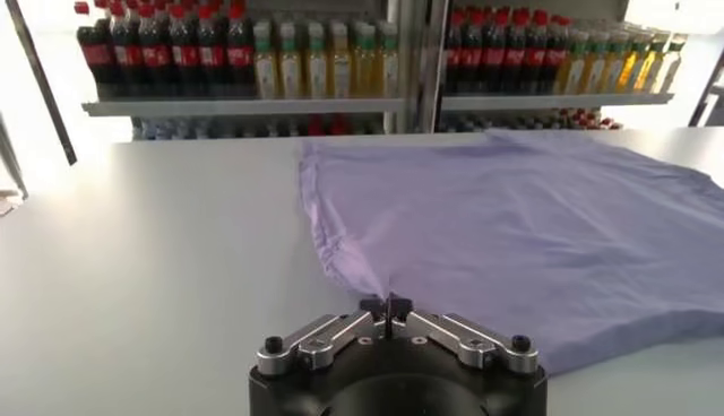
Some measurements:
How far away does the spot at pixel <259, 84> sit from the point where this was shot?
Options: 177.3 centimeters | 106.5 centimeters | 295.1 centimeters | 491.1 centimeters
106.5 centimeters
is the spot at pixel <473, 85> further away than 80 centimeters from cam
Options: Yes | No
Yes
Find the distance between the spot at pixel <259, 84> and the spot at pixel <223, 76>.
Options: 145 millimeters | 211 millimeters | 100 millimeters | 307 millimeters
100 millimeters
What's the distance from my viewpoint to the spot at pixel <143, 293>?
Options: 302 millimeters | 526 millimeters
302 millimeters
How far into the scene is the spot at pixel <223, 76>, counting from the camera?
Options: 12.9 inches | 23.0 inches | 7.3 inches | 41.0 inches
41.0 inches
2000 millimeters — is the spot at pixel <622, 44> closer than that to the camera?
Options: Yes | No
Yes
